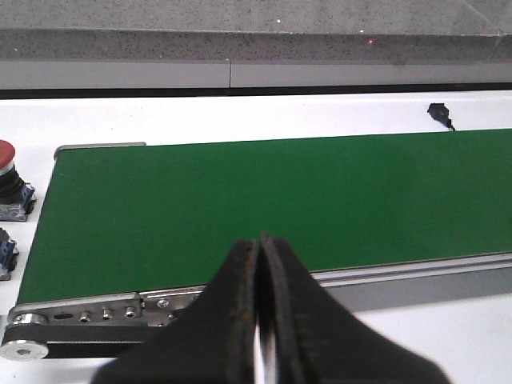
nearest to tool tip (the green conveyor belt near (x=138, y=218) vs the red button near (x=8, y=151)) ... the green conveyor belt
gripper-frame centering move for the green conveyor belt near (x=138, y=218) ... 0.091 m to the left, then 0.069 m down
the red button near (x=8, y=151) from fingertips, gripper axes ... 0.211 m to the left, then 0.030 m down, then 0.236 m forward
